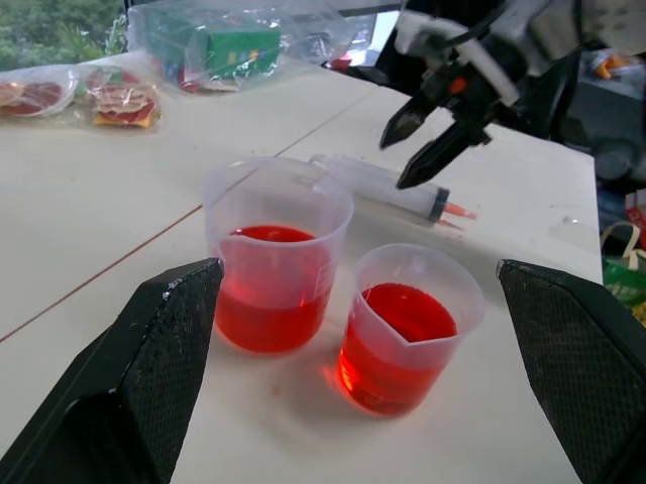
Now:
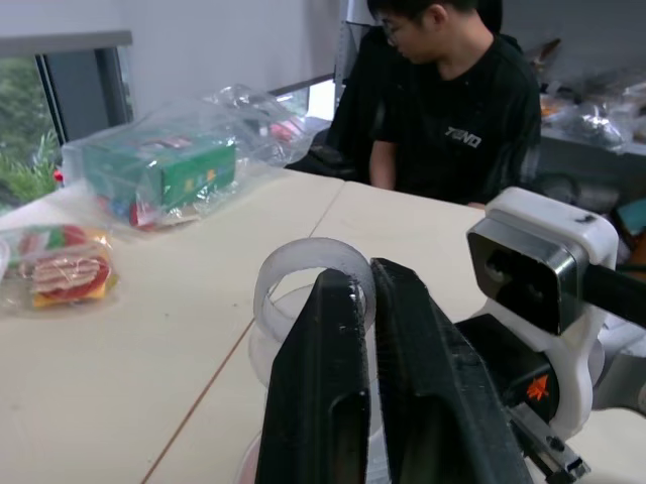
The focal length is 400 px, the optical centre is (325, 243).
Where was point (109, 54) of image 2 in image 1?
out of view
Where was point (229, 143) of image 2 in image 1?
[273, 25]
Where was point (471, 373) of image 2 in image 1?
on the gripper
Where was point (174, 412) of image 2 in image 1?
[187, 202]
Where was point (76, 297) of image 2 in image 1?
[125, 120]
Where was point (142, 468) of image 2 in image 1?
[158, 226]
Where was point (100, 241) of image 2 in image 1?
[151, 86]
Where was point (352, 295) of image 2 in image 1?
on the gripper
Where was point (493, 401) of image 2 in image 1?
on the gripper
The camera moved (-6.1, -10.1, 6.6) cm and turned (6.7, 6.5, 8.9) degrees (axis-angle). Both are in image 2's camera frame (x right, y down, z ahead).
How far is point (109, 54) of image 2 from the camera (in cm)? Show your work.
Match in image 1: out of view, so can't triangulate
Depth by eye ~ 82.5 cm
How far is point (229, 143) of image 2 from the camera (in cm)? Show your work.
Match in image 1: (273, 25)
Lens distortion: small
With the camera's turn undone = (273, 25) rotated by (-6.7, -6.5, -8.9) degrees = (201, 91)
Disparity in y = 91 - 143 = -52 px
Pixels from centre = 91 - 243 = -152 px
Depth = (focal length * move down - pixels from centre * move ahead) / disparity = (400 * (-10.1) - (-152) * 6.6) / (-52) = (-4040 - (-1003.2)) / (-52) = -3036.8 / (-52) = 58.4 cm
